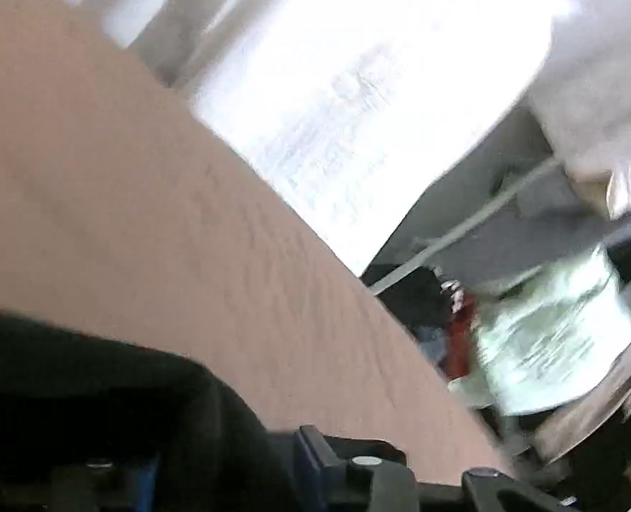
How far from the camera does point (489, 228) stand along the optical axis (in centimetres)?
106.0

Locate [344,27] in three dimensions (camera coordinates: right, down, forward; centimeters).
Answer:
(5.1, -33.0, 72.3)

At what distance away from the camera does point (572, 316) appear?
1.14m

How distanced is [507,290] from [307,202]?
562mm

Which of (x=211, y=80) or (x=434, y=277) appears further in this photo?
(x=434, y=277)

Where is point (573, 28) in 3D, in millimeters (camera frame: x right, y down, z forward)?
(571, -509, 995)

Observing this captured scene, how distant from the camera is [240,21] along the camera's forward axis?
2.242ft

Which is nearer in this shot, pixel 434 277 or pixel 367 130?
pixel 367 130

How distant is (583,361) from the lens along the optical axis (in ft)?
3.75

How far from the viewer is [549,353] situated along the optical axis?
3.810ft

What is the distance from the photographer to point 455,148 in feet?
2.79

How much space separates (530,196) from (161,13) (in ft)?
2.46

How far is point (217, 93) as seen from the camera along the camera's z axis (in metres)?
0.70

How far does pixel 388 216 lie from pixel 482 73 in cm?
28.9

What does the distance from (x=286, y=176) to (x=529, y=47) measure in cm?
48.8

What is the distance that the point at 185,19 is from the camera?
710 millimetres
